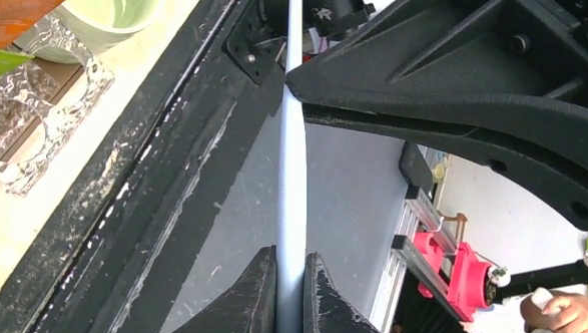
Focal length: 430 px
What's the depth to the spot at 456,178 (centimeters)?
About 282.4 cm from the camera.
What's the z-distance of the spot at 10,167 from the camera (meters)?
Approximately 0.258 m.
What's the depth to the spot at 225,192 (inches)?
20.1 in, roughly.
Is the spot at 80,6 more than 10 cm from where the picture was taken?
Yes
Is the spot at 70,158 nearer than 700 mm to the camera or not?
Yes
